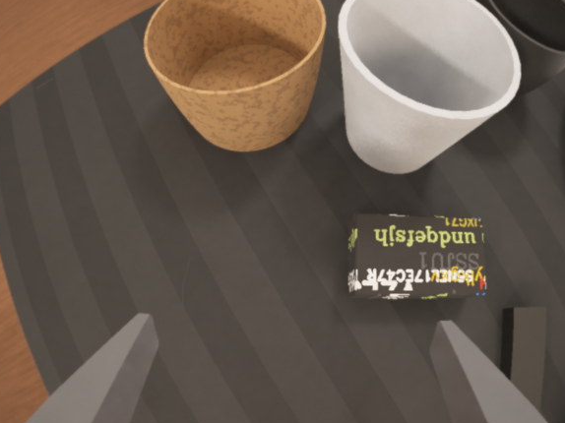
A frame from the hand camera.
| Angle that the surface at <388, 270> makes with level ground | 0 deg |
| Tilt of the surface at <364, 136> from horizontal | 82 deg |
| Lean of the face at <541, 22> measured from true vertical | 6 deg |
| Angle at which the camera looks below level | 74 deg |
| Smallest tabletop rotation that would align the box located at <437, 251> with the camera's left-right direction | 3 deg |
